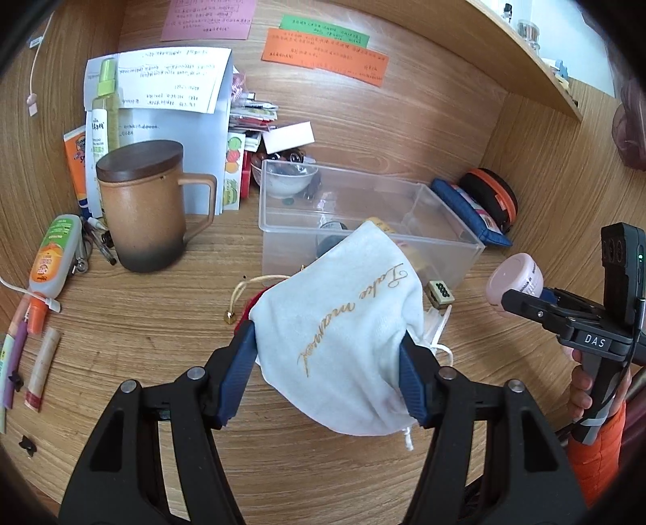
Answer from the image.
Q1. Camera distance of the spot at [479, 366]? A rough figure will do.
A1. It's 8 in away.

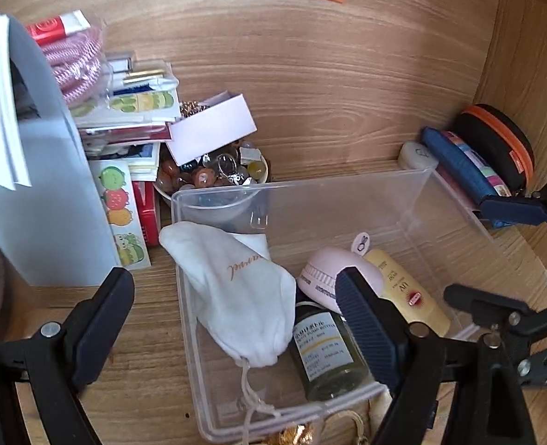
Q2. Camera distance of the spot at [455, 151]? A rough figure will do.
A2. It's 14 in away.

